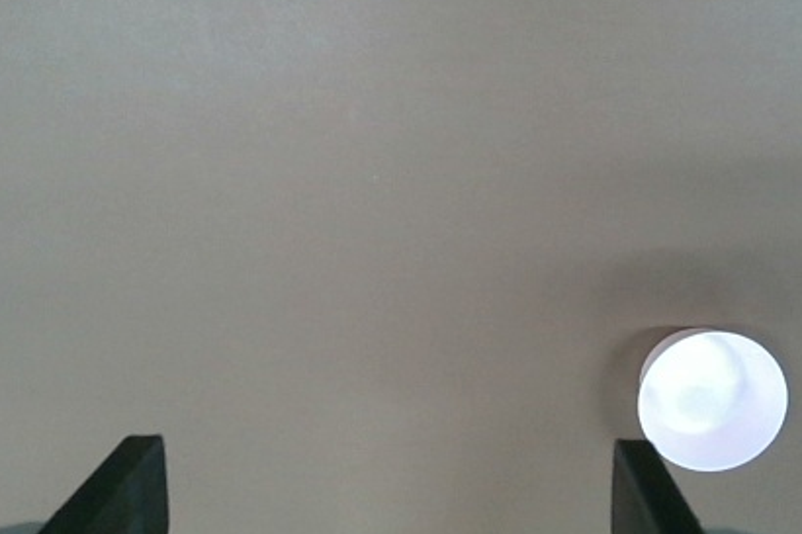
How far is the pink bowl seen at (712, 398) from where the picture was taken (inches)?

about 24.8 inches

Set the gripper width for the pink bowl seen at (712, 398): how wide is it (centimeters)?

about 12.4 centimeters

